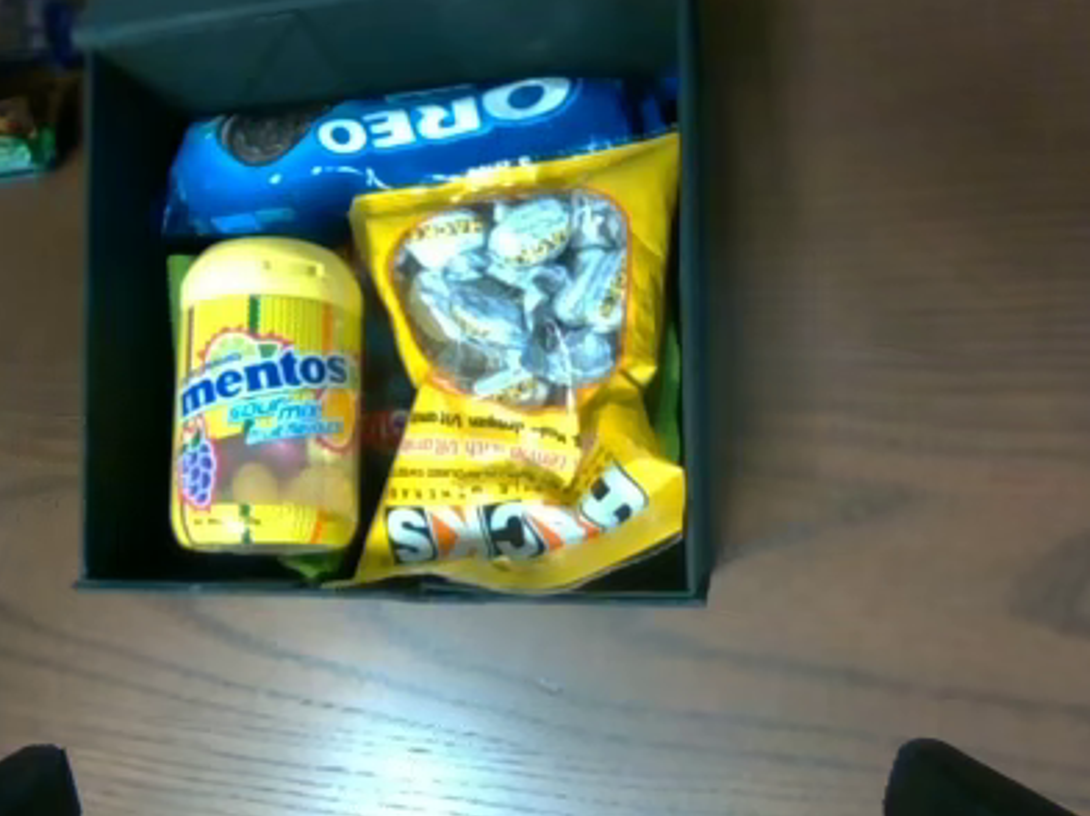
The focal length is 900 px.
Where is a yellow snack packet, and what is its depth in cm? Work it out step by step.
Position in the image: (517, 253)
Edge pixels: (518, 167), (518, 589)
Size in pixels = 589 − 167 = 422 px
True size ≈ 13.5 cm
Distance = focal length × true size ÷ size in pixels = 900 × 13.5 ÷ 422 = 28.8 cm
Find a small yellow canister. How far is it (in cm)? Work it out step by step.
Position in the image: (264, 500)
Edge pixels: (263, 550), (271, 240)
Size in pixels = √((271 − 263)² + (550 − 240)²) = 310 px
True size ≈ 9.3 cm
Distance = focal length × true size ÷ size in pixels = 900 × 9.3 ÷ 310 = 27.0 cm
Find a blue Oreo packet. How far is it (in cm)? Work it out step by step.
Position in the image: (270, 173)
Edge pixels: (170, 192), (657, 129)
Size in pixels = √((657 − 170)² + (192 − 129)²) = 491 px
True size ≈ 17.2 cm
Distance = focal length × true size ÷ size in pixels = 900 × 17.2 ÷ 491 = 31.5 cm
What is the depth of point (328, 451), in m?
0.266
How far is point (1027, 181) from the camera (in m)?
0.289
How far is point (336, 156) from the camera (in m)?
0.309
